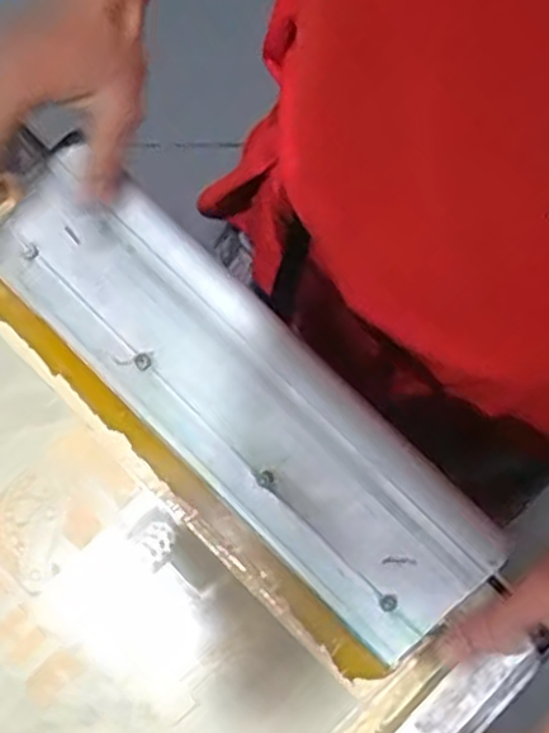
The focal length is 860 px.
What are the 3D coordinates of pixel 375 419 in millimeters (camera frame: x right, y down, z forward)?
(56, 29, 479)

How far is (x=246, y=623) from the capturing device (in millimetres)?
498

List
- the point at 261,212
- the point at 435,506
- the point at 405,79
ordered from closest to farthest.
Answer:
1. the point at 405,79
2. the point at 435,506
3. the point at 261,212

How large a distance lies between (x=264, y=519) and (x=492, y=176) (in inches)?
9.63

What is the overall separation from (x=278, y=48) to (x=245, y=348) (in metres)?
0.17

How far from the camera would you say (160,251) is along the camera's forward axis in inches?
19.63

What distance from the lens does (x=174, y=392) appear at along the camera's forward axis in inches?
19.81

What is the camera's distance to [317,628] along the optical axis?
1.617 feet

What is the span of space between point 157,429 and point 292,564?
4.41 inches

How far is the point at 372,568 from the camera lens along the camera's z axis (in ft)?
1.58

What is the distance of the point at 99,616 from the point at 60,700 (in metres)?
0.05

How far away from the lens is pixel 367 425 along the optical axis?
1.572ft

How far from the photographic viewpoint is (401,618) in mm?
477

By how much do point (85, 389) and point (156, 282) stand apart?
0.08 meters

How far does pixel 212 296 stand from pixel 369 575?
0.596 ft

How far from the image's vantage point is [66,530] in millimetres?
510

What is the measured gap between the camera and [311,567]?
494mm

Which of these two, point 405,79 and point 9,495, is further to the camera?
point 9,495

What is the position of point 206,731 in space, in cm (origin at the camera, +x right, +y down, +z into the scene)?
(-3.9, 20.8, 48.3)

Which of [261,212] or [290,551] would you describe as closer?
[290,551]

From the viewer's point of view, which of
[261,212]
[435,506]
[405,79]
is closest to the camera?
[405,79]

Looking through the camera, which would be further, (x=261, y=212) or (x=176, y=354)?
(x=261, y=212)

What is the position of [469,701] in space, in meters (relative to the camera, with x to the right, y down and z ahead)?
(0.109, 0.187, 0.476)
